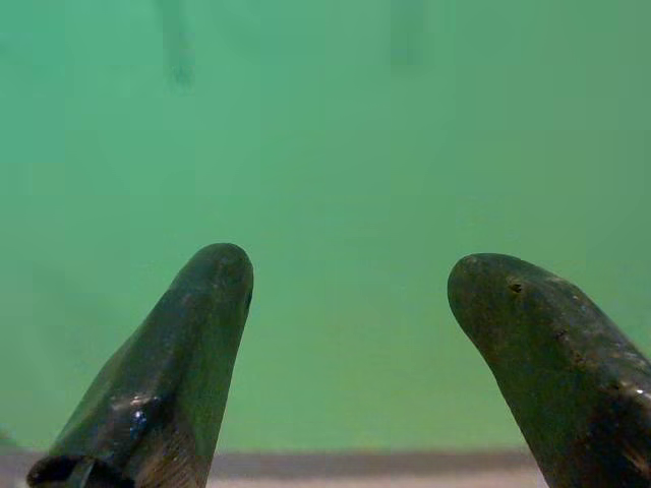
**Question:** How much distance separates the camera from the point at x=568, y=302?
**Answer:** Approx. 6.9cm

**Question:** farther from camera: the point at x=64, y=18 than the point at x=510, y=348? Reply YES or NO.
**Answer:** YES

**Question:** Distance of the point at x=482, y=325 from the lens?
**Answer:** Approx. 8.8cm

